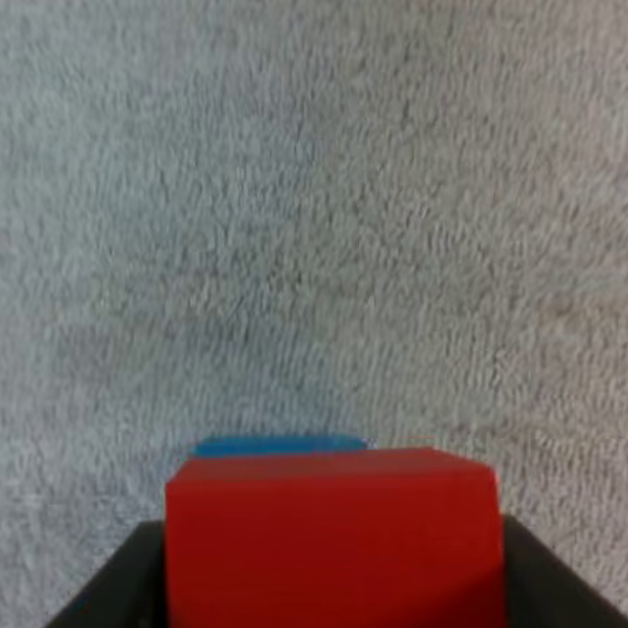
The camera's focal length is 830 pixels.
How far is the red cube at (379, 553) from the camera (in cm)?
9.9
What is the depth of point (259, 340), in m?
0.233
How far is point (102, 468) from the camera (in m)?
0.228
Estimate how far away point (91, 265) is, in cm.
23.3
